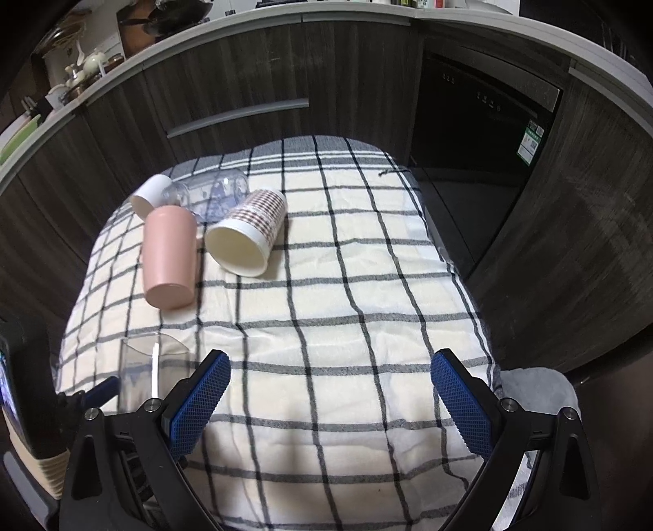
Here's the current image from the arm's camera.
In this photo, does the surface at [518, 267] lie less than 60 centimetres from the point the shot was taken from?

yes

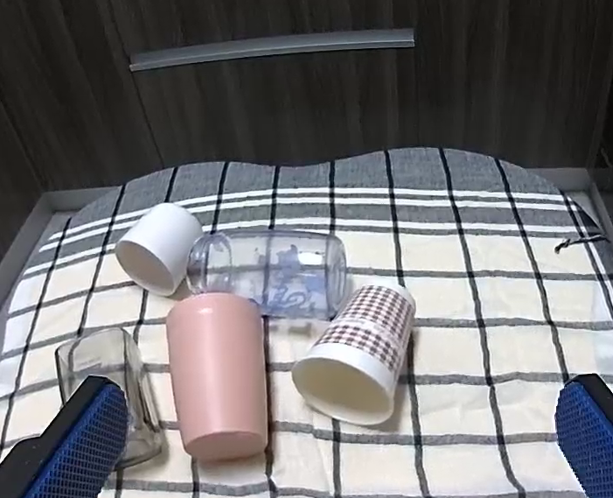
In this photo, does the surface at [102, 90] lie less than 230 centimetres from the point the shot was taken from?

yes

